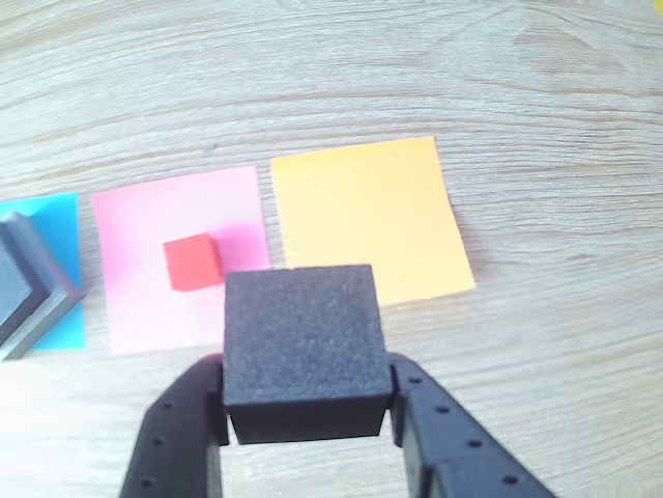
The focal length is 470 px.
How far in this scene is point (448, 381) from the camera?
29.6 centimetres

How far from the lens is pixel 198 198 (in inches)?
12.91

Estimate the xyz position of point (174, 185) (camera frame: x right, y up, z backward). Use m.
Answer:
(-0.108, 0.037, -0.333)

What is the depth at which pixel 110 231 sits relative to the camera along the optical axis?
0.33 meters

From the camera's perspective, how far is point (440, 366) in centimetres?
29.9

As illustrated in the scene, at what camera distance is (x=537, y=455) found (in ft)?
0.91

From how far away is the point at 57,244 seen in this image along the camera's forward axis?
31.1 cm

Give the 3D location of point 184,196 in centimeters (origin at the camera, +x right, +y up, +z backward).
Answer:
(-9.8, 2.8, -32.9)

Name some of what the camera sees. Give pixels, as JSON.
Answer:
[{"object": "tiny red cube", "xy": [192, 261]}, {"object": "small dark grey block", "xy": [303, 349]}]

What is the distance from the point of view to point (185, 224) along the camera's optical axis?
0.32 m

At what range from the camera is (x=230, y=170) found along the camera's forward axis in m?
0.33
